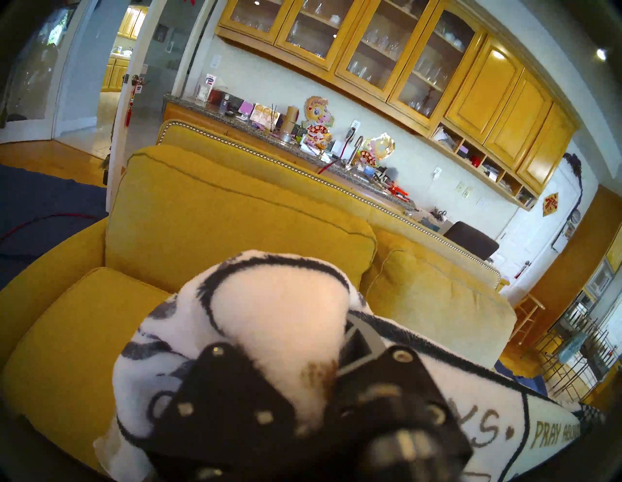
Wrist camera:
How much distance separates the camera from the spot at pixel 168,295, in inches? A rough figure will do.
18

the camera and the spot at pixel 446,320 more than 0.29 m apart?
Yes

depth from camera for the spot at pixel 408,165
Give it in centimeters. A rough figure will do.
207

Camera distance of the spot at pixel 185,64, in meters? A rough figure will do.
1.60

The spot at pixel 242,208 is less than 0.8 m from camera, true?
Yes

